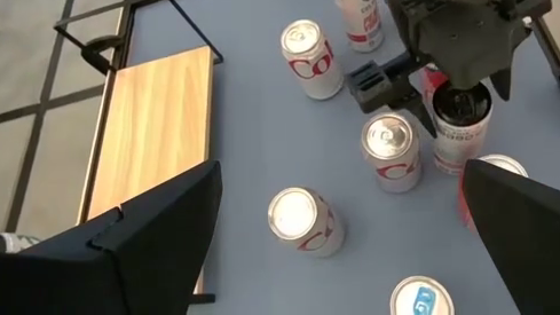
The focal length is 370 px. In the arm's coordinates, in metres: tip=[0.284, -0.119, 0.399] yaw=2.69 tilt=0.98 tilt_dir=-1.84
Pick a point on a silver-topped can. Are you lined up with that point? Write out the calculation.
Silver-topped can: at (420, 297)
Spot straight below the gripper: (397, 300)
Error right in the image: about 0.020 m
Error up in the image: about 0.002 m
Image right, in the arm's axes = (cos(yaw), sin(yaw)) = (cos(2.69), sin(2.69)) = (-0.900, 0.436)
Image up, in the arm's axes = (-sin(yaw), cos(yaw)) = (-0.436, -0.900)
Move = error right * image right + error up * image up = 0.020 * (-0.900, 0.436) + 0.002 * (-0.436, -0.900) = (-0.019, 0.007) m
Target = tip + move = (0.284, -0.119) + (-0.019, 0.007) = (0.265, -0.112) m
Length of the move = sqrt((-0.019)^2 + 0.007^2) = 0.02025 m
Lined up (within 0.02 m)? 0.02025 >= 0.02, so no
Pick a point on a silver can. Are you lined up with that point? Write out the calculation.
Silver can: at (389, 136)
Spot straight below the gripper: (397, 300)
Error right in the image: about 0.013 m (measured in the arm's xy plane; from this camera angle, the point appears left of the landing spot)
Error up in the image: about 0.162 m
Image right, in the arm's axes = (cos(yaw), sin(yaw)) = (cos(2.69), sin(2.69)) = (-0.900, 0.436)
Image up, in the arm's axes = (-sin(yaw), cos(yaw)) = (-0.436, -0.900)
Move = error right * image right + error up * image up = 0.013 * (-0.900, 0.436) + 0.162 * (-0.436, -0.900) = (-0.082, -0.140) m
Target = tip + move = (0.284, -0.119) + (-0.082, -0.140) = (0.202, -0.259) m
Length of the move = sqrt((-0.082)^2 + (-0.140)^2) = 0.162 m
Lined up (within 0.02 m)? 0.162 >= 0.02, so no
